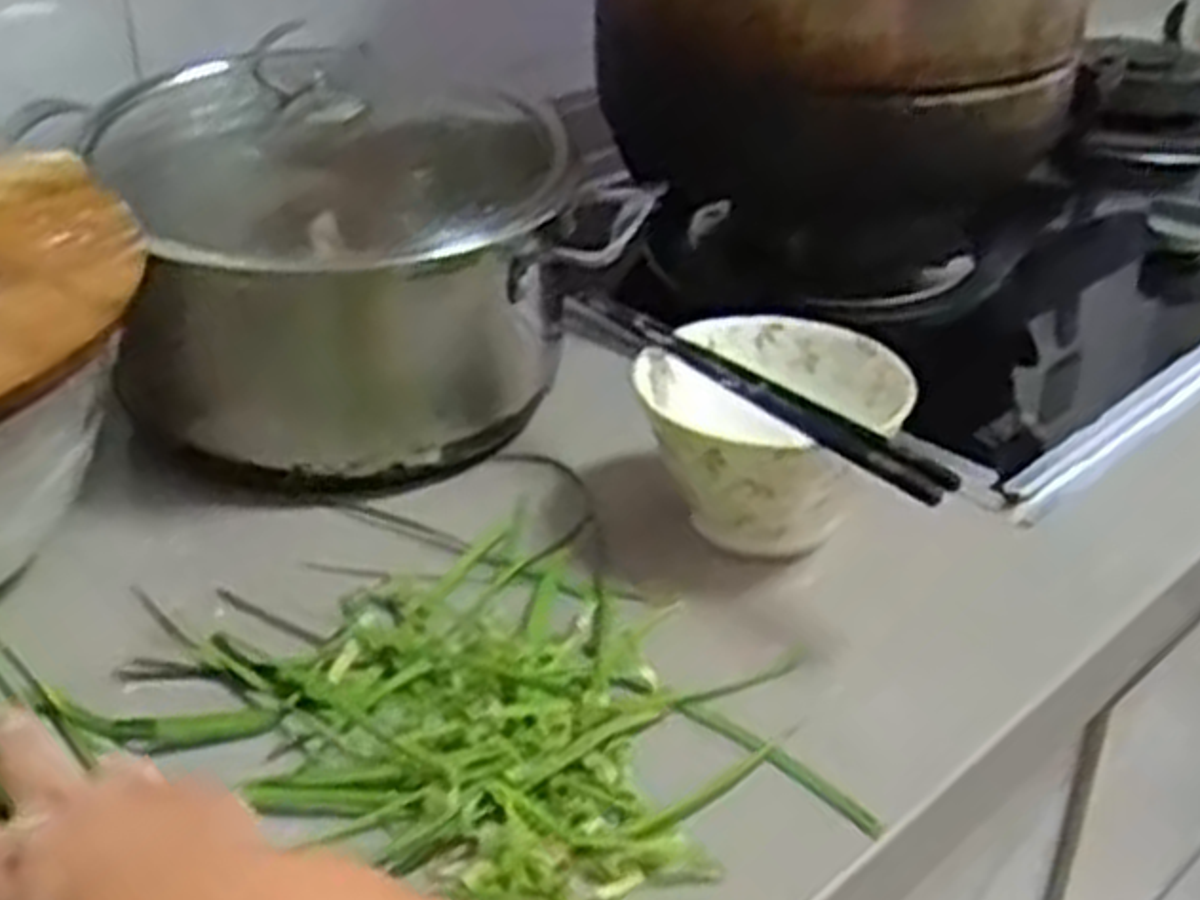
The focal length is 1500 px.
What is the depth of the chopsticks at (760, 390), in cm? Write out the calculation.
Opposite edges: (566, 302), (956, 492)
True size ≈ 19.3 cm
Size in pixels = √((956 - 566)² + (492 - 302)²) = 434 px
Distance = focal length × true size / size in pixels = 1500 × 19.3 / 434 = 66.7 cm
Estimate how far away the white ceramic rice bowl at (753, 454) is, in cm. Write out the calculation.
Opposite edges: (632, 390), (917, 390)
True size ≈ 13.3 cm
Size in pixels = 917 - 632 = 285 px
Distance = focal length × true size / size in pixels = 1500 × 13.3 / 285 = 70.0 cm
